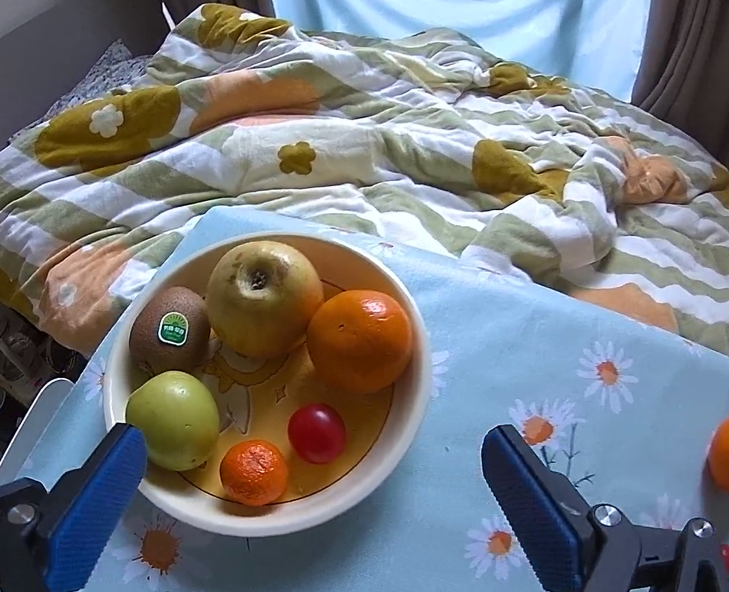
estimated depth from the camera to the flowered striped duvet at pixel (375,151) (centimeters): 64
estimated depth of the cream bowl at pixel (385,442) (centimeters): 20
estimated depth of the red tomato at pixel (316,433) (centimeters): 20
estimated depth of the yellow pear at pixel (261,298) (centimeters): 21
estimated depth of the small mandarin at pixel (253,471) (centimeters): 18
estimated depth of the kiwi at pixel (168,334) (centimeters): 22
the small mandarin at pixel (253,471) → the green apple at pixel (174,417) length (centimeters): 5
